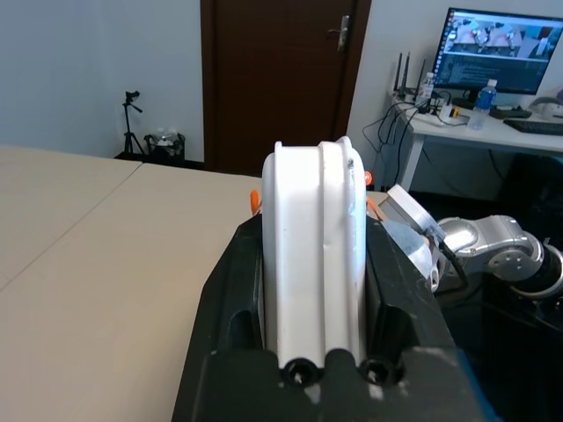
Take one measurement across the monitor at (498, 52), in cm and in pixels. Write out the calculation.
Physical span ~ 58.9 cm
Edges: (438, 47), (550, 57)
Span in the image = sqrt((550 - 438)**2 + (57 - 47)**2) = 112 px
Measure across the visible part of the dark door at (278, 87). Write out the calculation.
Physical span ~ 96.9 cm
Edges: (203, 87), (354, 87)
Span in the image = 354 - 203 = 151 px
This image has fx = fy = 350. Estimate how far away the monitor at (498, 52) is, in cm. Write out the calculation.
Depth = focal length * physical span / span in the image = 350 * 58.9 / 112 = 184.1 cm
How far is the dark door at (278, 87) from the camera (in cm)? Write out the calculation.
Depth = focal length * physical span / span in the image = 350 * 96.9 / 151 = 224.6 cm
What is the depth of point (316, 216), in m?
0.095
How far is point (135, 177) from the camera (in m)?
0.764
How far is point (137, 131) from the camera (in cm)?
242.1
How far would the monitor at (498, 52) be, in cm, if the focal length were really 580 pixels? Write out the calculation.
Depth = focal length * physical span / span in the image = 580 * 58.9 / 112 = 305.0 cm
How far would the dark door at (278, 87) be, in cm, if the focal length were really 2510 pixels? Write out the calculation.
Depth = focal length * physical span / span in the image = 2510 * 96.9 / 151 = 1610.7 cm
